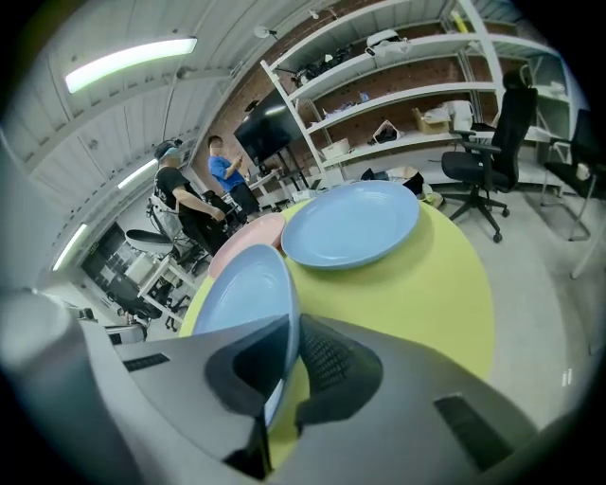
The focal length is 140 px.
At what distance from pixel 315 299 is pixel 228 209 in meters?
2.716

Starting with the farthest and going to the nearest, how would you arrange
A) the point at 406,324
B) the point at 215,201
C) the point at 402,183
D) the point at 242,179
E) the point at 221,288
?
the point at 215,201 → the point at 242,179 → the point at 402,183 → the point at 221,288 → the point at 406,324

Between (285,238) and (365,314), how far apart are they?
194mm

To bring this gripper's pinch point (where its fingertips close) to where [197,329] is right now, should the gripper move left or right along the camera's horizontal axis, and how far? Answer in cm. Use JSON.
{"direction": "left", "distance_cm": 14.1}

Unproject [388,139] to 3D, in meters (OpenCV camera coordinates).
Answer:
(0.865, -1.027, 1.071)

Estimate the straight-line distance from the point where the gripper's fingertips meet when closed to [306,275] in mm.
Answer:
121

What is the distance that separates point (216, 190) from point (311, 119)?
3860 mm

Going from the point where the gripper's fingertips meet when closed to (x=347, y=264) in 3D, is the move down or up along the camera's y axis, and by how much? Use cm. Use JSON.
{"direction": "up", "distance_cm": 2.9}

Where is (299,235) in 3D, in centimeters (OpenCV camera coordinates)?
(0.0, -2.0, 29.7)

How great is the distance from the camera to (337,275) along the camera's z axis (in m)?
0.198

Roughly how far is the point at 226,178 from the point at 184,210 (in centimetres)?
92.3

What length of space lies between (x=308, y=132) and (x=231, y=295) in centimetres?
176.3

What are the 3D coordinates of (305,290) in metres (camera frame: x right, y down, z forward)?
(0.008, 0.067, 0.205)

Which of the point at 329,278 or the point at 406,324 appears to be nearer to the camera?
the point at 406,324

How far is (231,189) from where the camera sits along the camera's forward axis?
1.790m

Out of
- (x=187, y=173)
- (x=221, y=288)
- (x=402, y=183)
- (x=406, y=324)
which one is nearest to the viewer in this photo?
(x=406, y=324)

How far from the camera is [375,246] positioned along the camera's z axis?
190 mm

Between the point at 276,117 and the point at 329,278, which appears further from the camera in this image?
the point at 276,117

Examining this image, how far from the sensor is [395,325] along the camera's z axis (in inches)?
4.58

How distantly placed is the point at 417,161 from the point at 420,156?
81mm

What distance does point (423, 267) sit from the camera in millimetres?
140

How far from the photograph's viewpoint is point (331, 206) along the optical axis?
334mm

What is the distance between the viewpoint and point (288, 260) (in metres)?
0.275

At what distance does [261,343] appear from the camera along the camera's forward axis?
0.071 metres

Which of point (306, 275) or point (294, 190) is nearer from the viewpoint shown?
point (306, 275)

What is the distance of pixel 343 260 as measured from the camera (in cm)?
20.3

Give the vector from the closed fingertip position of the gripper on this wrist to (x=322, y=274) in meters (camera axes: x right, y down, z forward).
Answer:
(0.041, -0.009, 0.106)
